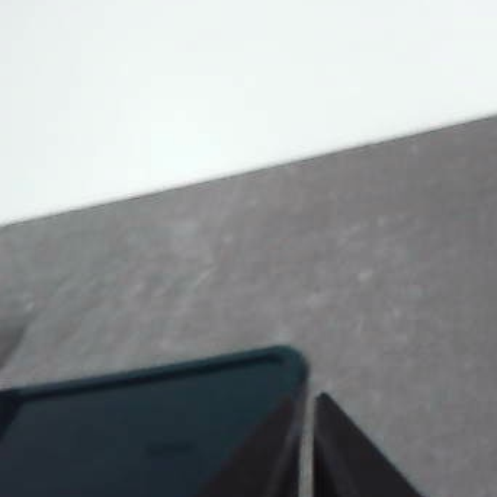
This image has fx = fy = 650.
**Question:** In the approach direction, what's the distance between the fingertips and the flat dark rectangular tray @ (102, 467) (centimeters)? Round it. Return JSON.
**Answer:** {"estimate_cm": 23}

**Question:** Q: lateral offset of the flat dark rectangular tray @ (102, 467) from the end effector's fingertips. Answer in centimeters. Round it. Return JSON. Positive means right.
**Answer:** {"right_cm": -13}

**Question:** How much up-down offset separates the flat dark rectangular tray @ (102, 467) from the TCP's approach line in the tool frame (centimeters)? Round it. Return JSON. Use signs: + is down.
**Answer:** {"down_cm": 20}

